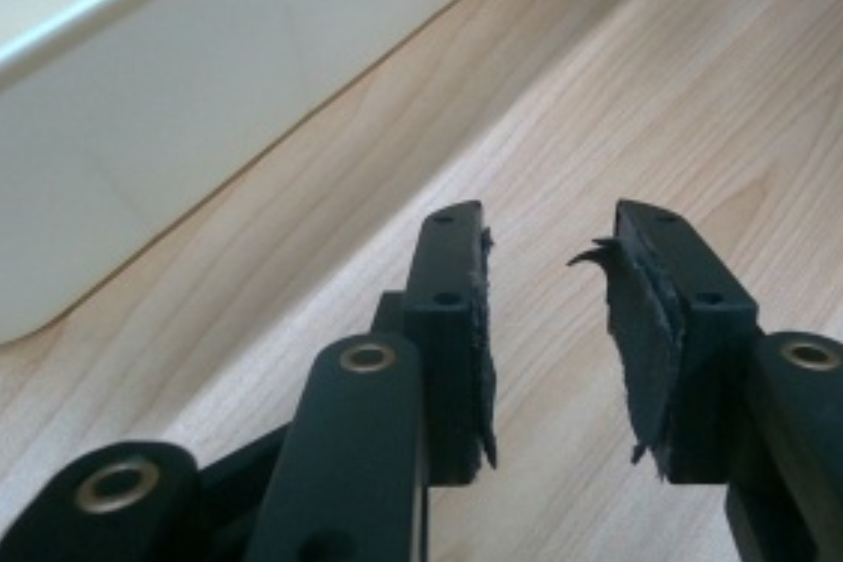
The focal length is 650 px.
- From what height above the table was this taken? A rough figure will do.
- around 17 centimetres
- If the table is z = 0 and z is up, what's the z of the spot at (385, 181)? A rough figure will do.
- around 0 centimetres
